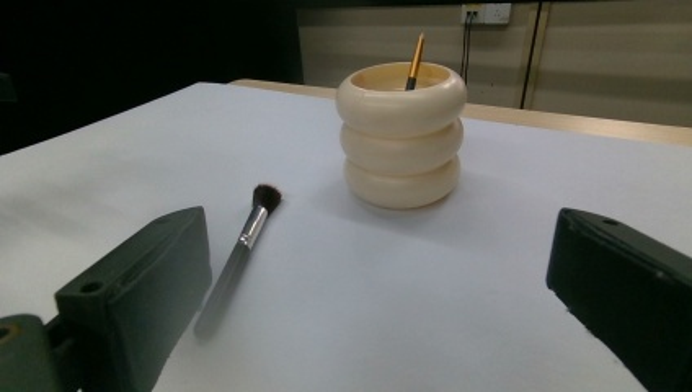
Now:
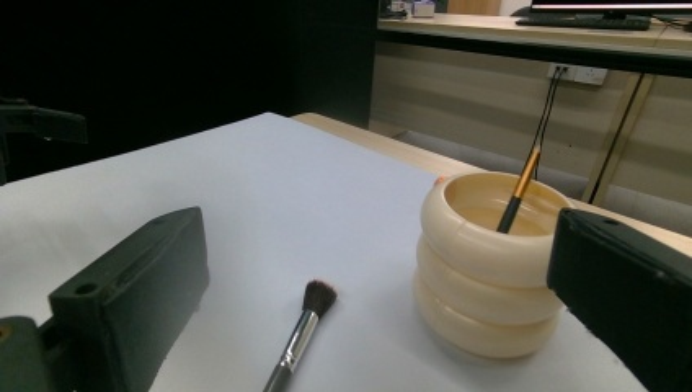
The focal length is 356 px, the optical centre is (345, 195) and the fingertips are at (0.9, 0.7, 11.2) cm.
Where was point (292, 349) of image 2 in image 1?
[247, 232]
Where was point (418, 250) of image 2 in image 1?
[342, 140]
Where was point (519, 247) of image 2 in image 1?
[415, 99]
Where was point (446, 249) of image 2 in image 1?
[357, 119]
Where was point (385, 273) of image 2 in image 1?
[323, 176]
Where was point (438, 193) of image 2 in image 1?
[345, 82]
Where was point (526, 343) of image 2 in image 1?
[440, 186]
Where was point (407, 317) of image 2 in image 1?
[344, 200]
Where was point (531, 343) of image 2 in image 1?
[447, 184]
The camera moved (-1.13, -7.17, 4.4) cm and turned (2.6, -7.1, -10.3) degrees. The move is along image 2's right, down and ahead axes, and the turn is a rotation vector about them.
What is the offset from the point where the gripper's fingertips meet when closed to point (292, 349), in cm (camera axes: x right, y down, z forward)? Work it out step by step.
Same point in image 1: (247, 232)
Lens distortion: small
Corrected for the turn = (247, 232) rotated by (-2.6, 7.1, 10.3) degrees = (286, 233)
Disparity in y = 233 - 349 = -116 px
Pixels from centre = 233 - 195 = 38 px
Depth = (focal length · move down - pixels from centre · move ahead) / disparity = (356 · (-7.17) - 38 · 4.4) / (-116) = (-2552.52 - 167.2) / (-116) = -2719.72 / (-116) = 23.4 cm
Right of the camera = (x - centre x) · depth / focal length = (292 - 345) · 23.4 / 356 = -3.5 cm
Down from the camera = (y - centre y) · depth / focal length = (349 - 195) · 23.4 / 356 = 10.1 cm
Offset = (right, down, depth) - fingertips = (-3.5, 10.1, 23.4) - (0.9, 0.7, 11.2) = (-4.4, 9.4, 12.2) cm
If I closed now, would that point be between the fingertips? no
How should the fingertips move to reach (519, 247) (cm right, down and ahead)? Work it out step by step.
Same point in image 1: (415, 99)
Lens distortion: small
Corrected for the turn = (415, 99) rotated by (-2.6, 7.1, 10.3) degrees = (476, 131)
Disparity in y = 131 - 247 = -116 px
Pixels from centre = 131 - 195 = -64 px
Depth = (focal length · move down - pixels from centre · move ahead) / disparity = (356 · (-7.17) - (-64) · 4.4) / (-116) = (-2552.52 - (-281.6)) / (-116) = -2270.92 / (-116) = 19.6 cm
Right of the camera = (x - centre x) · depth / focal length = (519 - 345) · 19.6 / 356 = 9.6 cm
Down from the camera = (y - centre y) · depth / focal length = (247 - 195) · 19.6 / 356 = 2.9 cm
Offset = (right, down, depth) - fingertips = (9.6, 2.9, 19.6) - (0.9, 0.7, 11.2) = (8.7, 2.2, 8.4) cm
If I closed now, would that point be between the fingertips? no
